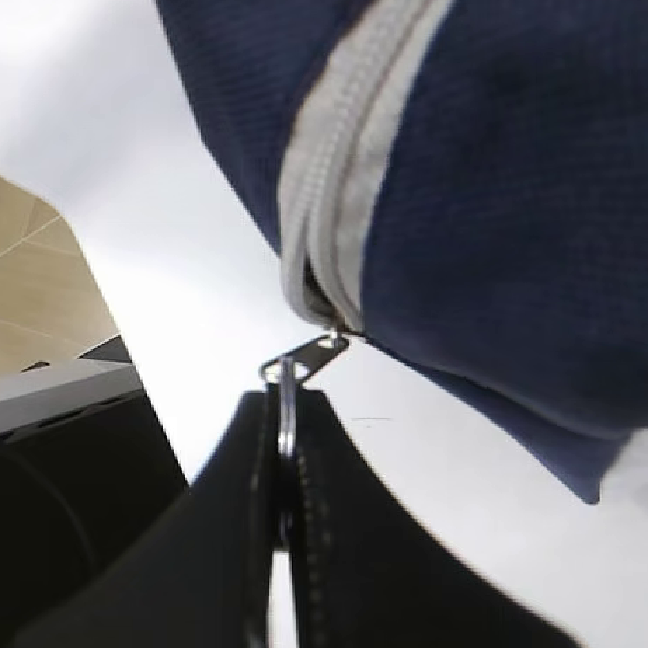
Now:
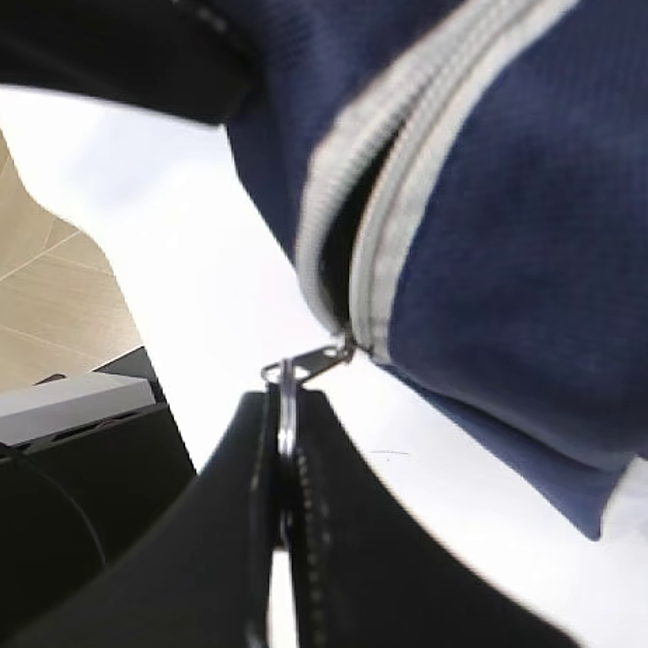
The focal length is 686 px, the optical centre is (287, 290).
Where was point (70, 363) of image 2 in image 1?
[54, 351]
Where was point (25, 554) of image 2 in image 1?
[10, 544]
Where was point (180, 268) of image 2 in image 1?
[148, 238]
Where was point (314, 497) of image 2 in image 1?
on the gripper
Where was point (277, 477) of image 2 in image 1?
on the gripper
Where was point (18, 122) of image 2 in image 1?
out of view
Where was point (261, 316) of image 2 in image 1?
[235, 285]
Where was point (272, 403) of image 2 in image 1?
on the gripper
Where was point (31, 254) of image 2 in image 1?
[10, 242]
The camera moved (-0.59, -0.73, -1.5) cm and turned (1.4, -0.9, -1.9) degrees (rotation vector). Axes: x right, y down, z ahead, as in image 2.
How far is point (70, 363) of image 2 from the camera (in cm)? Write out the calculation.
Same point in image 1: (54, 351)
Lens distortion: small
Without the rotation = (54, 351) rotated by (-1.4, 0.9, 1.9) degrees = (63, 360)
Parallax in x = 63 − 70 = -7 px, too small to triangulate
Depth ≈ 119.3 cm
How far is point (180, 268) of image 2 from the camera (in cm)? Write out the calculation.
Same point in image 1: (148, 238)
Lens distortion: small
Without the rotation = (148, 238) rotated by (-1.4, 0.9, 1.9) degrees = (161, 251)
Parallax in x = 161 − 180 = -19 px
Pixels from centre = 161 − 287 = -126 px
Depth = (focal length × move right − pixels from centre × move ahead) / parallax = (686 × (-0.59) − (-126) × (-1.5)) / (-19) = (-404.74 − 189) / (-19) = -593.74 / (-19) = 31.2 cm
